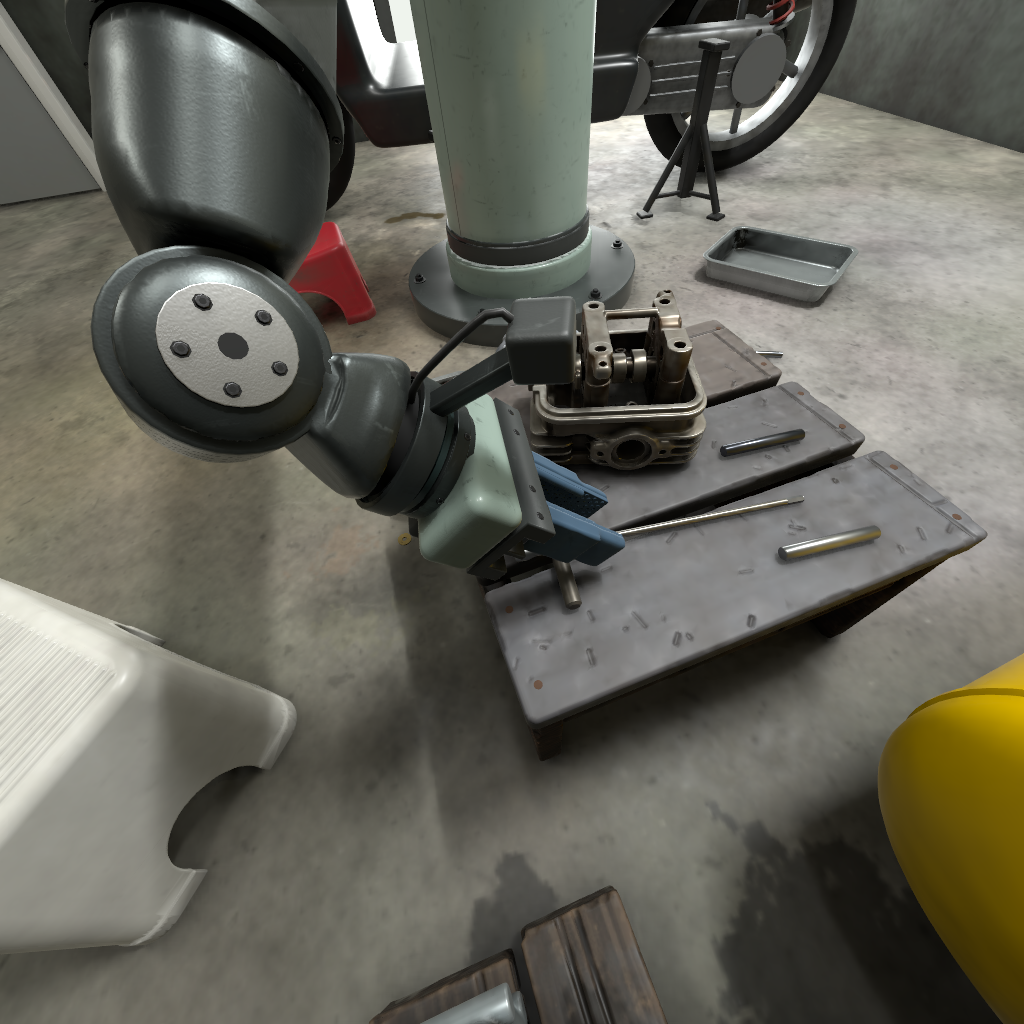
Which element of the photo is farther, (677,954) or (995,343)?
(995,343)

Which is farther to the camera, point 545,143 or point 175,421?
point 545,143

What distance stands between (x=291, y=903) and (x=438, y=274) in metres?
1.004

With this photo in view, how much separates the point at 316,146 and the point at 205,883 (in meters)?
0.536

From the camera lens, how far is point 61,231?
1.427 metres

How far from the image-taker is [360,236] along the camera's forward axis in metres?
1.198

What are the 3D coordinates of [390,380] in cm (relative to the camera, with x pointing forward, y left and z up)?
(17.6, 4.9, 5.3)

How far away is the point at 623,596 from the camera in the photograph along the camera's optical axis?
0.967ft

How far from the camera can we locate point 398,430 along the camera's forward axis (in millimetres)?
177

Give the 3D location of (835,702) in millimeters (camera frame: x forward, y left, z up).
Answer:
(415, -311, -183)

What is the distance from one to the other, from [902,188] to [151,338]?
5.451 feet

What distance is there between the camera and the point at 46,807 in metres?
0.260

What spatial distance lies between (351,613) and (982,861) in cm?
51.6

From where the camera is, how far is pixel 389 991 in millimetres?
324

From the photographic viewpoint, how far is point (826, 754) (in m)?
0.391

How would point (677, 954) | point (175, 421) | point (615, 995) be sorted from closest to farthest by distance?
point (175, 421) → point (615, 995) → point (677, 954)

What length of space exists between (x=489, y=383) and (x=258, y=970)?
479mm

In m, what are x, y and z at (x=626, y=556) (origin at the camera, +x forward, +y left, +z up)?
(0.313, -0.083, -0.032)

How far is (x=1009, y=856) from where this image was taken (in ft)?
0.616

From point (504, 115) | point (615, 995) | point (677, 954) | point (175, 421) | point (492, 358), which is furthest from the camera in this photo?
point (504, 115)

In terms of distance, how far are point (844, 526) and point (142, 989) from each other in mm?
639

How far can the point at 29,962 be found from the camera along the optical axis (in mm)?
350

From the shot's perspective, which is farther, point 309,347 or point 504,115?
point 504,115
